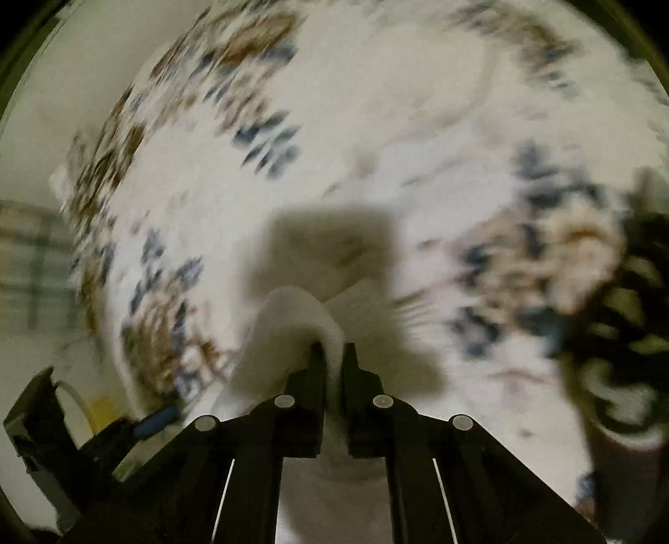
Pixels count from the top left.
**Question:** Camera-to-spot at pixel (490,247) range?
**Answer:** 151 millimeters

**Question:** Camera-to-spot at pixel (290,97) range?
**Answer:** 212 millimeters

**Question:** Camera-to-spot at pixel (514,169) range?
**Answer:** 146 millimeters

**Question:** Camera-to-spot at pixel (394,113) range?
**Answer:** 178 millimeters

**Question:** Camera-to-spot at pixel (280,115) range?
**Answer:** 213 millimeters

